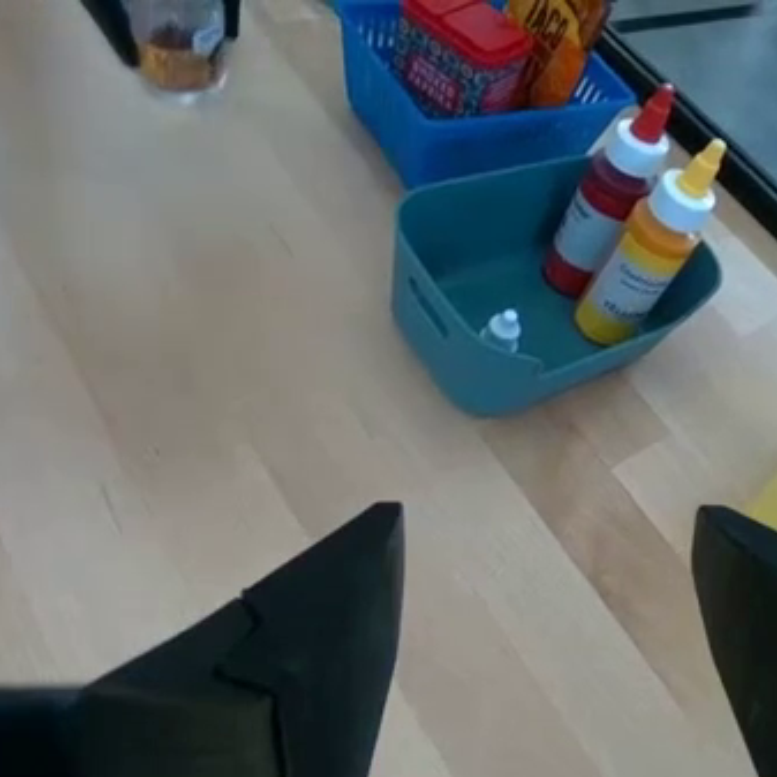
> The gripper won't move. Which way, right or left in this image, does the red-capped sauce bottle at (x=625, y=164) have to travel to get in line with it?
Left
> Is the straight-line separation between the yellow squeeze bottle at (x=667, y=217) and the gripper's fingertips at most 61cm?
Yes
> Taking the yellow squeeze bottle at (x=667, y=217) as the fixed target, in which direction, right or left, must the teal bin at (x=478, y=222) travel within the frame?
Right
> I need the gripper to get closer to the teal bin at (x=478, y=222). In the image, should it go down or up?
Up
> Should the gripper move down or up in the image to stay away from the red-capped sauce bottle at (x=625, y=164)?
Down
